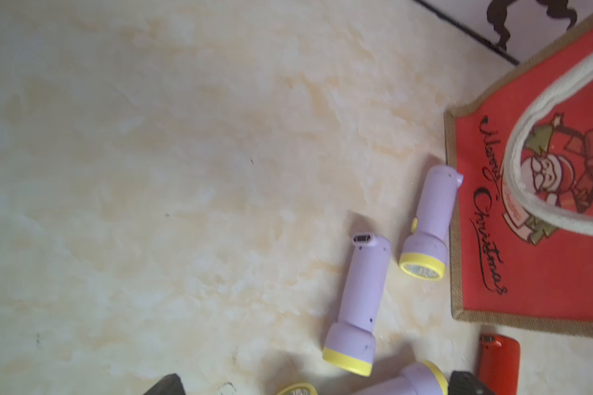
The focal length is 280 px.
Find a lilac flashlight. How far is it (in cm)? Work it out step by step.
Pixel: (425, 251)
Endpoints: (418, 277), (449, 166)
Size in the image = √((449 − 418)² + (277 − 166)²) = 115 px
Actual size ≈ 12.1 cm
Distance = focal length × actual size ÷ size in the image = 280 × 12.1 ÷ 115 = 29.5 cm
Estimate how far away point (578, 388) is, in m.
0.388
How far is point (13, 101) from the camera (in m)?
0.210
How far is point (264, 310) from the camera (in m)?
0.255
